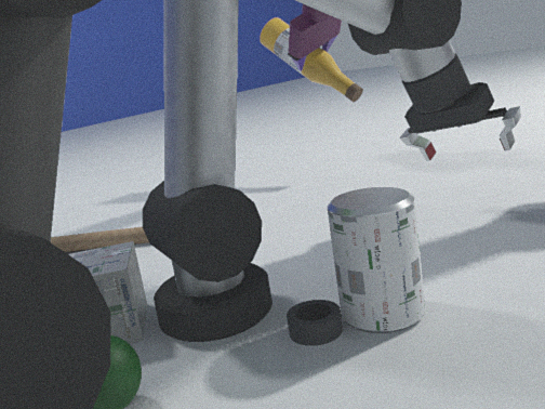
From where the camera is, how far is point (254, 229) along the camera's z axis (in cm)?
49.5

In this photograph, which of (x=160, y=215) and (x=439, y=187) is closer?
(x=160, y=215)

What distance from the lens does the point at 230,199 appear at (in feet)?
1.569

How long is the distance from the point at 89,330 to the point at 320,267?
426 mm

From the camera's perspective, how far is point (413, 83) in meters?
0.622

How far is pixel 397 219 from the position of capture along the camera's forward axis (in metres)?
0.431

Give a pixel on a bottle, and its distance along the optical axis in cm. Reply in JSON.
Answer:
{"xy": [314, 62], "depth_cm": 98.7}

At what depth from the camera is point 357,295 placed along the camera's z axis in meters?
0.454

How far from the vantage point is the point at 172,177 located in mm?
486

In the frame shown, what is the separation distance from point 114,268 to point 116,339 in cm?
10.6

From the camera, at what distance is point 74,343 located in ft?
0.677

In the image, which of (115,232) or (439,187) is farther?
(439,187)

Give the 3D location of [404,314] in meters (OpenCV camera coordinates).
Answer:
(0.110, 0.091, 0.452)

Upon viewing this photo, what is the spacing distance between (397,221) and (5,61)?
0.315 meters

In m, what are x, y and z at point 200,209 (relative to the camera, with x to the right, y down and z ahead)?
(-0.062, 0.004, 0.465)

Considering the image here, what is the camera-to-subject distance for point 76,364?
0.208m

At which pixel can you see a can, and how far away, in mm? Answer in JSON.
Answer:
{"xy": [377, 259], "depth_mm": 437}

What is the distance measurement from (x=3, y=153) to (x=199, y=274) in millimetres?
291
